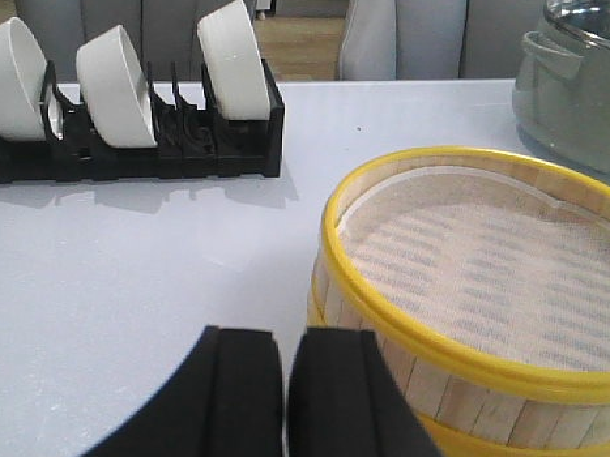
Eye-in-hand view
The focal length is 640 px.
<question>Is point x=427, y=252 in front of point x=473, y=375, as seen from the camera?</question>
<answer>No.</answer>
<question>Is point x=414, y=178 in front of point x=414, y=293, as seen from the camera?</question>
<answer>No.</answer>
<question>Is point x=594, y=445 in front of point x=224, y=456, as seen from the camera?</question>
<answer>No.</answer>
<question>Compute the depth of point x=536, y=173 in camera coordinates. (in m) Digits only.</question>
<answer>0.465</answer>
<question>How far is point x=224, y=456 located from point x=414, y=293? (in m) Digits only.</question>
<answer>0.321</answer>
